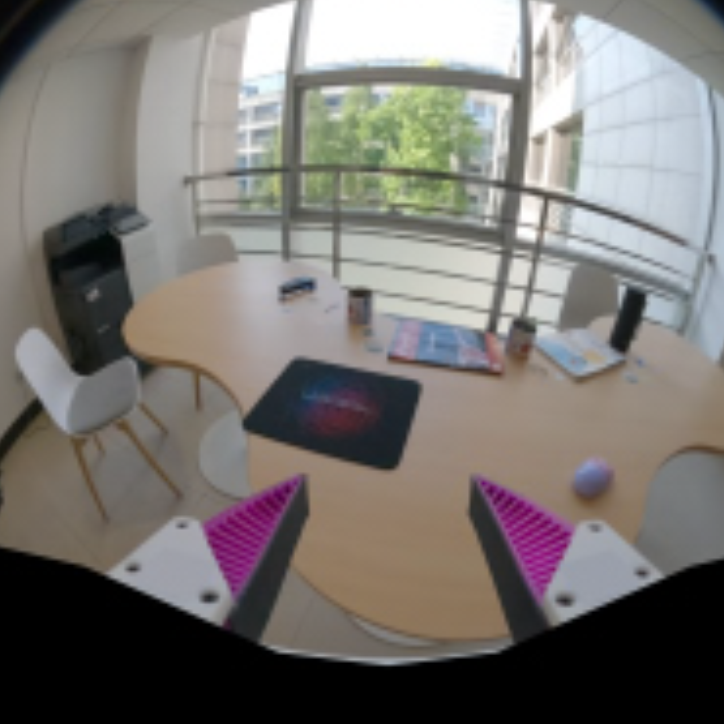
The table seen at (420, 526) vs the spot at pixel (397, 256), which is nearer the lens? The table seen at (420, 526)
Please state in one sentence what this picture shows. The picture shows a gripper facing a curved wooden table with various items on it, in a bright room with a large window.
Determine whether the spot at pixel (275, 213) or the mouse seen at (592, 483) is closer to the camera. The mouse seen at (592, 483)
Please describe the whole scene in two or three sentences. A light wooden table with a curved outline stands in a room with pale walls, and it holds a dark mat, a rounded purple mouse, two cups or cans, and some printed materials. White and grey chairs surround the table, and a black printer-like machine stands at the left. Behind the table, a metal railing runs in front of a large window through which green trees and buildings are visible.
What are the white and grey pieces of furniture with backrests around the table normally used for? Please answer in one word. Sitting
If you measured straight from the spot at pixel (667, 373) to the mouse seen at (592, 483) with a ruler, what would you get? 68.6 centimeters
